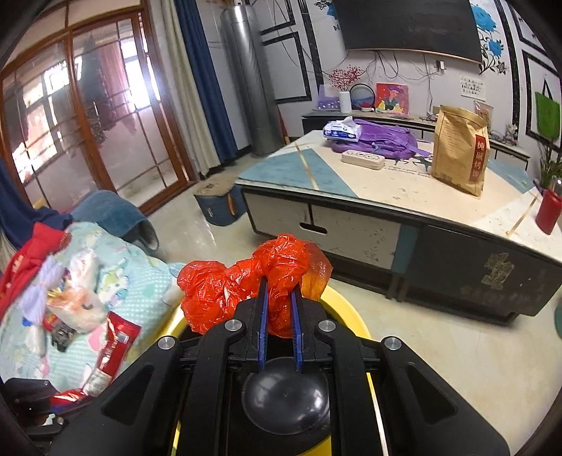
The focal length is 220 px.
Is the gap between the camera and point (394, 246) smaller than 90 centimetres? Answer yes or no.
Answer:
yes
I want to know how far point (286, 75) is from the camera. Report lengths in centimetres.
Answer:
approx. 184.3 centimetres
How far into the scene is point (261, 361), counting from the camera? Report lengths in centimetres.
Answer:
approx. 6.2 centimetres
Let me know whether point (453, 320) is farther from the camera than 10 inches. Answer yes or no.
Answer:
yes
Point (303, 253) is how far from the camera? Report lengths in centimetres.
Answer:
approx. 11.1 centimetres
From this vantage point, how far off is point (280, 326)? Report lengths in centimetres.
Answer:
approx. 10.4 centimetres
